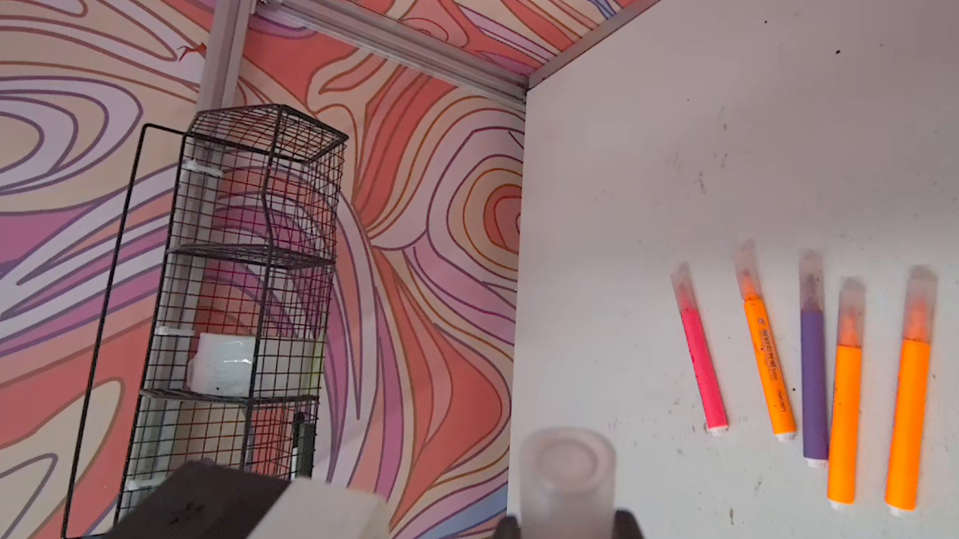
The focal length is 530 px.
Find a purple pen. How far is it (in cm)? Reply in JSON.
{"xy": [812, 270], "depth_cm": 38.7}
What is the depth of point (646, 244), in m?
0.532
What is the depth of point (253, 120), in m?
0.570
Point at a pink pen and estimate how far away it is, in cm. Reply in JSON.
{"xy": [717, 424], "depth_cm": 42.4}
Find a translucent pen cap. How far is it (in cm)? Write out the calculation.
Pixel: (922, 279)
Edge pixels: (917, 341), (923, 267)
Size in pixels = sqrt((923 - 917)^2 + (341 - 267)^2) = 74 px
Physical size ≈ 4.4 cm
Distance = focal length * physical size / size in pixels = 530 * 4.4 / 74 = 31.5 cm
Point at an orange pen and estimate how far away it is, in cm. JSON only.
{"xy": [901, 496], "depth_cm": 31.6}
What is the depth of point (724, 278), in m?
0.450
